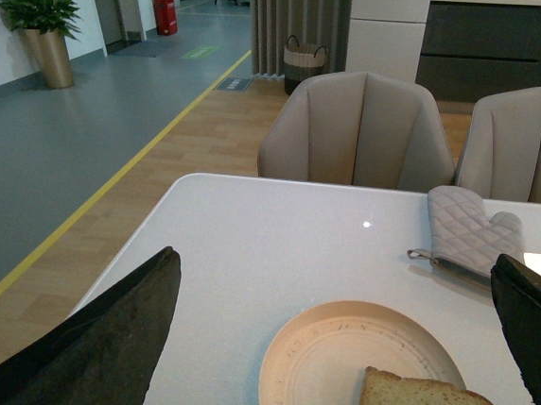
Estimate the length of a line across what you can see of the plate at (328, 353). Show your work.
True size ≈ 20.9 cm
Opposite edges: (266, 353), (446, 353)
Apparent size = 446 − 266 = 180 px
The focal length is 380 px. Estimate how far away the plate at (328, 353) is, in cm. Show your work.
Depth = focal length × true size / apparent size = 380 × 20.9 / 180 = 44.1 cm
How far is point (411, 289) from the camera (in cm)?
56.1
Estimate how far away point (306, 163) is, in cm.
95.3
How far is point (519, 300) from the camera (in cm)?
8.8
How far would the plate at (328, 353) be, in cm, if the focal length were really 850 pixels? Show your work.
Depth = focal length × true size / apparent size = 850 × 20.9 / 180 = 98.7 cm
